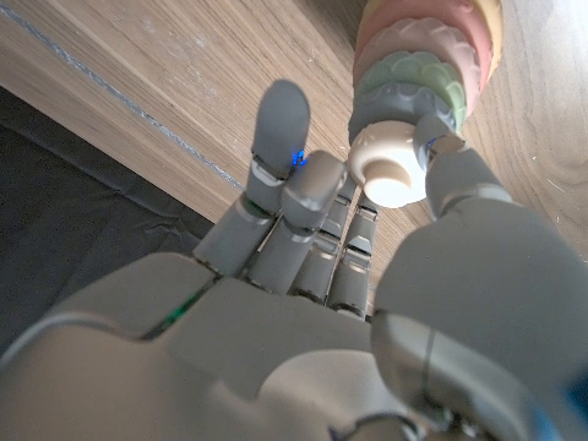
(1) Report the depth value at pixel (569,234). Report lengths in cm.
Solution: 25.8
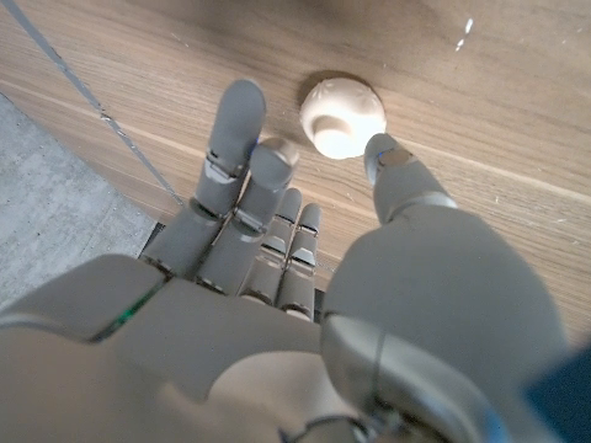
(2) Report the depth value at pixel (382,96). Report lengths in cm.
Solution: 16.0
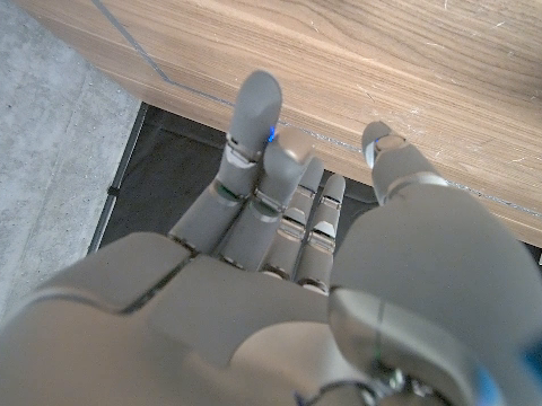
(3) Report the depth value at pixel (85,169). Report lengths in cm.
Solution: 72.3
